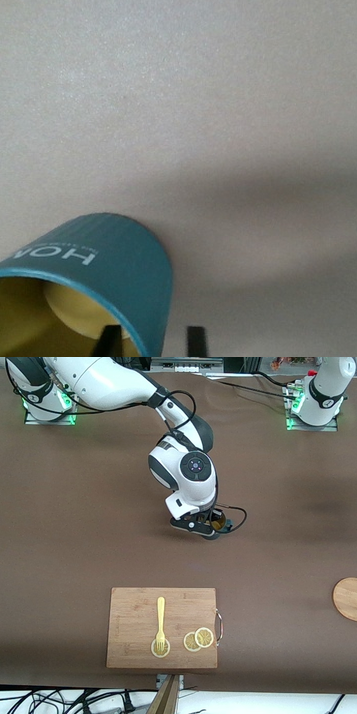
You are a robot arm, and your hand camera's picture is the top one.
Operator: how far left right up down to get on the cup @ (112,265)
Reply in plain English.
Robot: 0.6 inches to the left and 1.5 inches up to line up with the cup @ (112,265).
